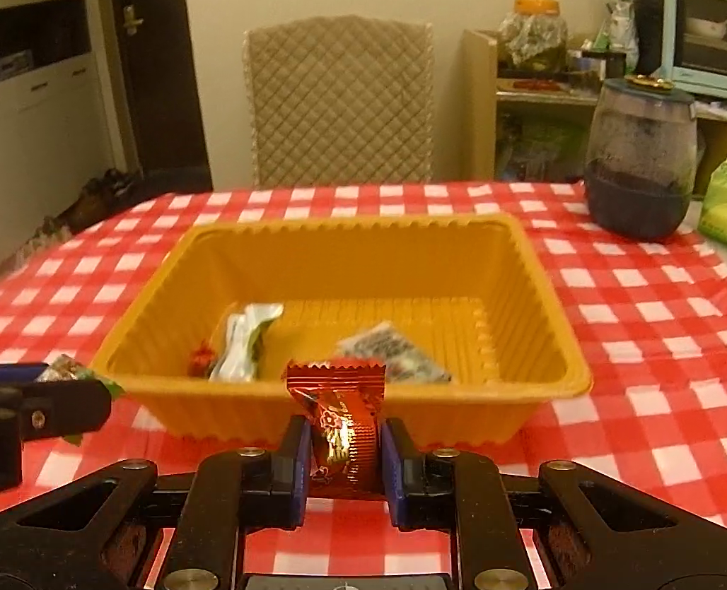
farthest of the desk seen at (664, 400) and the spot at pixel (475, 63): the spot at pixel (475, 63)
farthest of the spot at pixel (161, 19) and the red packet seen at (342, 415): the spot at pixel (161, 19)
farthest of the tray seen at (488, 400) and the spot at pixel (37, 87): the spot at pixel (37, 87)
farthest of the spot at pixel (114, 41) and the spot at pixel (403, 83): the spot at pixel (114, 41)
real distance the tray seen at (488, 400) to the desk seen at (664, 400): 16.1 cm
